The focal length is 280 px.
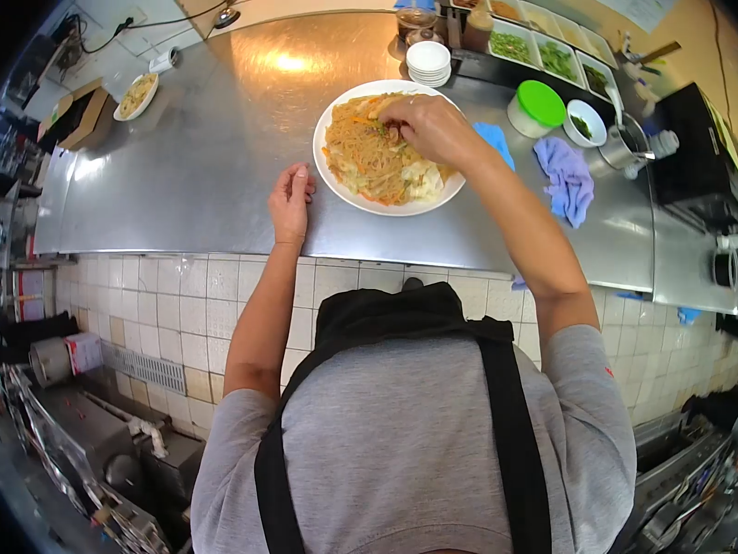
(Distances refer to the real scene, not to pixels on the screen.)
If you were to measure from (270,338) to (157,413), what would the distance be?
1.86 metres

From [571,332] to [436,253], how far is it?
0.29 metres

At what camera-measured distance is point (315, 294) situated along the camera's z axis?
131.3cm

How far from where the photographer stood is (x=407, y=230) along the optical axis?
18.68 inches

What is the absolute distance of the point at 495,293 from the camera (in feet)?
4.10

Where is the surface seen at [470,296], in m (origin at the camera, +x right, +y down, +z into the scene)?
(0.474, 0.087, 1.258)

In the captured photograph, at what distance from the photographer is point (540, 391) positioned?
0.629ft

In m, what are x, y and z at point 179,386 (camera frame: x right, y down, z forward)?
(-1.175, 0.647, 1.355)

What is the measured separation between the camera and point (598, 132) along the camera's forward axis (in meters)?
0.40

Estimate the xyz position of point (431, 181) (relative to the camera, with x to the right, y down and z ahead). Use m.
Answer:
(0.093, -0.145, 0.405)

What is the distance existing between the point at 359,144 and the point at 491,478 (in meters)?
0.42

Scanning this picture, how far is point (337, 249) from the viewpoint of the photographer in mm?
462

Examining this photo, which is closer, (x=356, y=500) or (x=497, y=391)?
(x=356, y=500)

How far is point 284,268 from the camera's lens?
385 mm

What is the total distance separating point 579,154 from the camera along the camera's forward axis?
16.56 inches

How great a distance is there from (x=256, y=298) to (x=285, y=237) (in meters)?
0.10

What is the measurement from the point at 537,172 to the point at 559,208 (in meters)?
0.08

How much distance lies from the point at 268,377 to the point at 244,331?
0.07 metres

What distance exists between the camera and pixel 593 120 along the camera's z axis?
0.40 m
